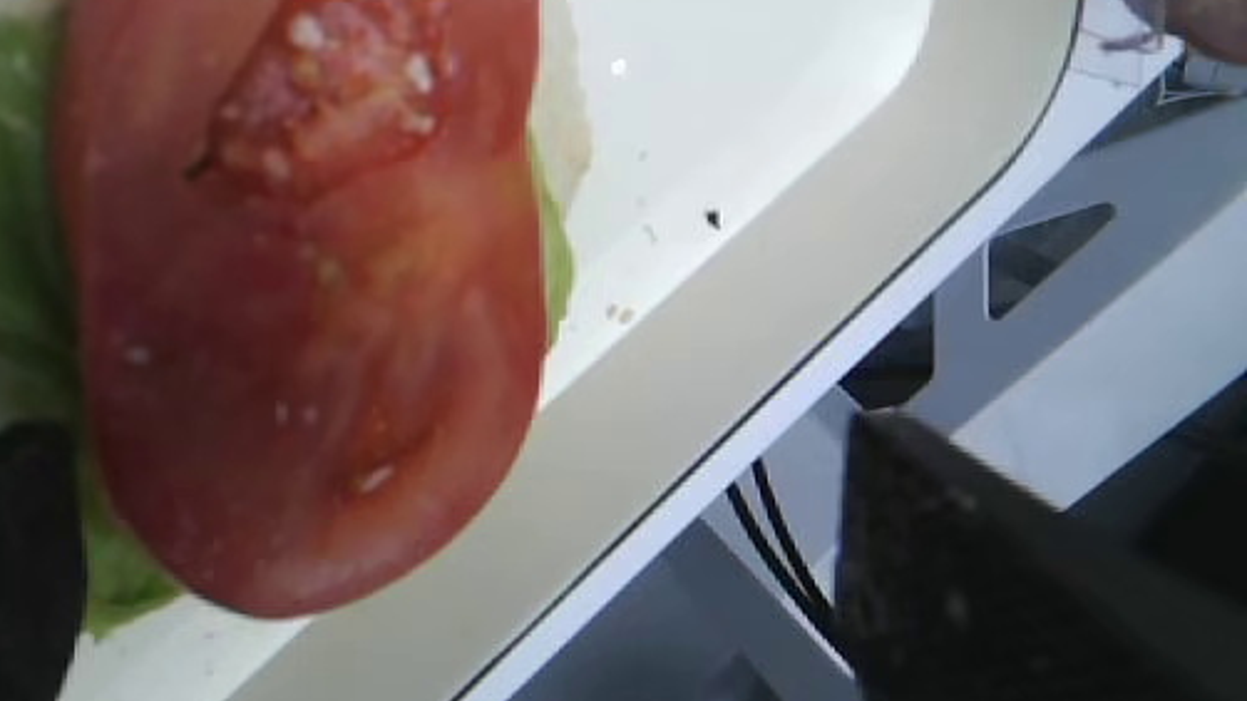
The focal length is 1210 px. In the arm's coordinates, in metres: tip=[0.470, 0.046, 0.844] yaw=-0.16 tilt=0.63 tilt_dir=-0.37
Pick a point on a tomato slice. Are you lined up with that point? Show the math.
Tomato slice: at (294, 182)
Where the gripper would land, going straight down: (352, 401)
Error right in the picture ≈ -0.002 m
Error up in the picture ≈ 0.025 m
Picture right, in the arm's axes = (cos(yaw), sin(yaw)) = (cos(-0.16), sin(-0.16)) = (0.987, -0.159)
Picture up, in the arm's axes = (-sin(yaw), cos(yaw)) = (0.159, 0.987)
Move = error right * picture right + error up * picture up = -0.002 * (0.987, -0.159) + 0.025 * (0.159, 0.987) = (0.002, 0.025) m
Target = tip + move = (0.470, 0.046) + (0.002, 0.025) = (0.472, 0.071) m
Distance to move = sqrt(0.002^2 + 0.025^2) = 0.025 m
Lined up (within 0.02 m)? 0.025 >= 0.02, so no
